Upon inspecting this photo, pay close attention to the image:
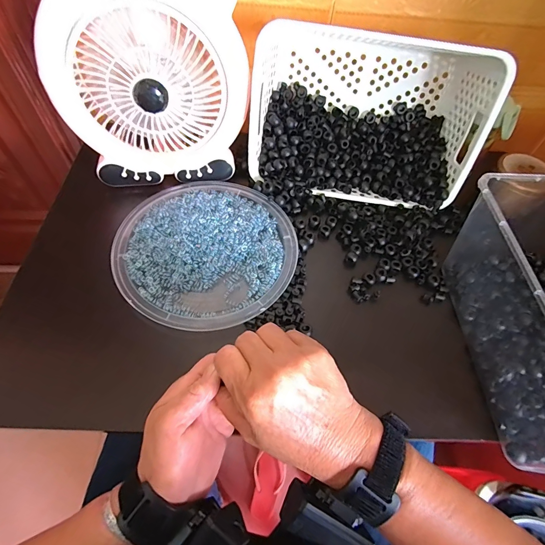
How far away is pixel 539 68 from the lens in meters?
0.54

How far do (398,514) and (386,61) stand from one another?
54.9 centimetres

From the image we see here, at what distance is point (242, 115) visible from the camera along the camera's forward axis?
0.47 m

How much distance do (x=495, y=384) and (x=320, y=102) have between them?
1.501 ft

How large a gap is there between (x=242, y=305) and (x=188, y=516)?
0.712 feet

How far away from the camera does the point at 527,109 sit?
0.60 metres

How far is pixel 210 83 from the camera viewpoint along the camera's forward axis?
1.395ft

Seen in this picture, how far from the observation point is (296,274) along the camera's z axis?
43.6 centimetres

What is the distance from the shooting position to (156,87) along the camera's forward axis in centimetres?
40.7

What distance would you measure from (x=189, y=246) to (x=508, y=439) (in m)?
0.42

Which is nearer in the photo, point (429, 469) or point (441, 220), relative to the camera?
point (429, 469)

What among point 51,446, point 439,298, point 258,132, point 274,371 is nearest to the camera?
point 274,371

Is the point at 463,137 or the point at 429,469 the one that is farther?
the point at 463,137

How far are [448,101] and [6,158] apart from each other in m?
1.06

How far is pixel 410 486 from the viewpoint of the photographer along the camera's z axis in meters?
0.23

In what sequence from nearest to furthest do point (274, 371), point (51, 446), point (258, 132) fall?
point (274, 371), point (258, 132), point (51, 446)

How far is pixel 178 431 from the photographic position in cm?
24.6

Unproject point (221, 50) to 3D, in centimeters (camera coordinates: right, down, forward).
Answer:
(-6.1, -26.9, 40.3)

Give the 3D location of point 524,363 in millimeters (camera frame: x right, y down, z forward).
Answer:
(291, 105, 385)

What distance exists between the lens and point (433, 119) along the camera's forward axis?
1.738ft

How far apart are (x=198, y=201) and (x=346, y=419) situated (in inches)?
13.86

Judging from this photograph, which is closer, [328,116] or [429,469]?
[429,469]

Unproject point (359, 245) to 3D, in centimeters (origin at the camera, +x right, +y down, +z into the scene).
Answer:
(12.4, -3.9, 47.7)
